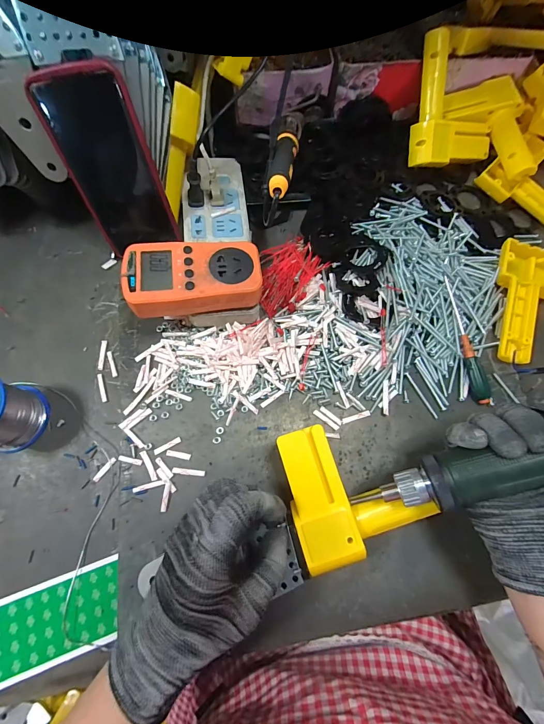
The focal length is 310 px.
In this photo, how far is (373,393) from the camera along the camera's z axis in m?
0.337

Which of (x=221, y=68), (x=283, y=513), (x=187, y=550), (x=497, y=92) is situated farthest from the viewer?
(x=497, y=92)

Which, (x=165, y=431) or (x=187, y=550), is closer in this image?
(x=187, y=550)

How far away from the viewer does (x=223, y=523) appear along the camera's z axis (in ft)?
0.671

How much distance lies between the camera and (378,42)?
0.470m

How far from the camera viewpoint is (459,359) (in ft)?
1.156

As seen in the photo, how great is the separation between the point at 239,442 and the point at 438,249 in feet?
1.073

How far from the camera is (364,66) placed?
399 mm

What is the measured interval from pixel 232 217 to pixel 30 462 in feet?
1.098

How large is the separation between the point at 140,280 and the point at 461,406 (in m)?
0.352

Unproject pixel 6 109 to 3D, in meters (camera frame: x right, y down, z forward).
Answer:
(-0.239, -0.228, 0.283)

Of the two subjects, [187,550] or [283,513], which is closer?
[187,550]

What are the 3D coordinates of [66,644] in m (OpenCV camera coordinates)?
(-0.168, 0.232, 0.257)

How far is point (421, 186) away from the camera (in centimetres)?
44.0

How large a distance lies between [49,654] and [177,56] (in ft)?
2.109

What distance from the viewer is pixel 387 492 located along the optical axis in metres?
0.248

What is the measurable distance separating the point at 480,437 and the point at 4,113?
0.485 metres

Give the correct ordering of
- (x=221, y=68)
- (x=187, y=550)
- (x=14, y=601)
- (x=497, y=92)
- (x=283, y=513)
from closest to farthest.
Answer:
1. (x=187, y=550)
2. (x=283, y=513)
3. (x=14, y=601)
4. (x=221, y=68)
5. (x=497, y=92)

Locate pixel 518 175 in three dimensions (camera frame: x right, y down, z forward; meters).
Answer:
(0.324, -0.245, 0.411)

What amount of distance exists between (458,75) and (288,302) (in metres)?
0.397

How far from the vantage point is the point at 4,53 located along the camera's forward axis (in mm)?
255

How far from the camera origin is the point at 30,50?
254 millimetres

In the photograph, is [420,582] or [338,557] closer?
[338,557]
